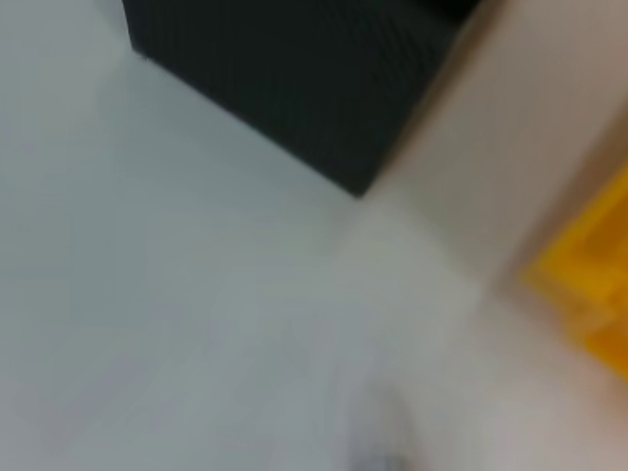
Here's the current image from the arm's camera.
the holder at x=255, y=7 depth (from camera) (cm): 18.6
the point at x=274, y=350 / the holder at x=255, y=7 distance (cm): 9.0
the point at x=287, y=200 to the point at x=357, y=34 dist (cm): 8.6
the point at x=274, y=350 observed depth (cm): 24.4
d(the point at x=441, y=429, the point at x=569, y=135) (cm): 8.1
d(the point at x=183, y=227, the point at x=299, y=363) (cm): 4.3
